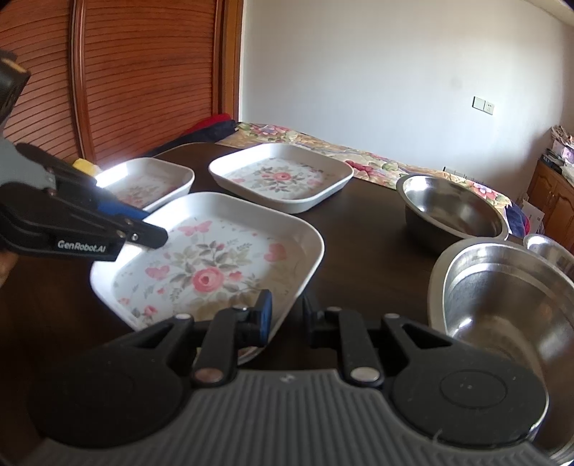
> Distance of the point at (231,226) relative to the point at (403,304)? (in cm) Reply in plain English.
Straight line: 14 centimeters.
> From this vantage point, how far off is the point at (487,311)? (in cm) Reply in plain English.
Somewhere near 15 centimeters.
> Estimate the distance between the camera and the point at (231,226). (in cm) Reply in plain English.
About 21 centimeters.
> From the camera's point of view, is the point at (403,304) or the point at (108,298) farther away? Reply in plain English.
I think the point at (403,304).
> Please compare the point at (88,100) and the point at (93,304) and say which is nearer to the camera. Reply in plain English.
The point at (93,304), it seems.
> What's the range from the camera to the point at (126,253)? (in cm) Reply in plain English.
I'd say 17 centimeters.
